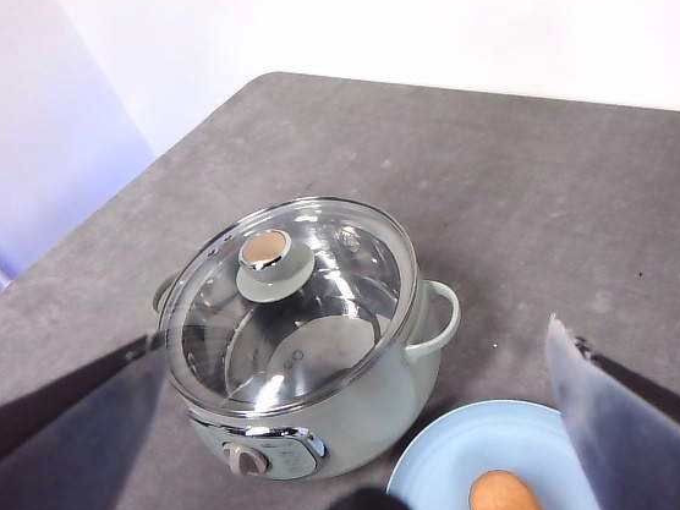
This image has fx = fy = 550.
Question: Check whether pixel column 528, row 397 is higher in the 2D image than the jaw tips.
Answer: No.

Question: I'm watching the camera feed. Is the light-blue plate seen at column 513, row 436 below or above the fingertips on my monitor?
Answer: The light-blue plate seen at column 513, row 436 appears below the fingertips in the image.

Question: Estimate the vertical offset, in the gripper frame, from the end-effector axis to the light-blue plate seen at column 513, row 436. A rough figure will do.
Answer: The gripper should go 26 cm down.

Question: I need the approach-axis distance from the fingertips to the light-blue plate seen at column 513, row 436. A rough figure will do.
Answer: Around 27 cm forward.

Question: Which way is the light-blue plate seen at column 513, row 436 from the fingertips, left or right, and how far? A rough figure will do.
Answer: Around 13 cm right.

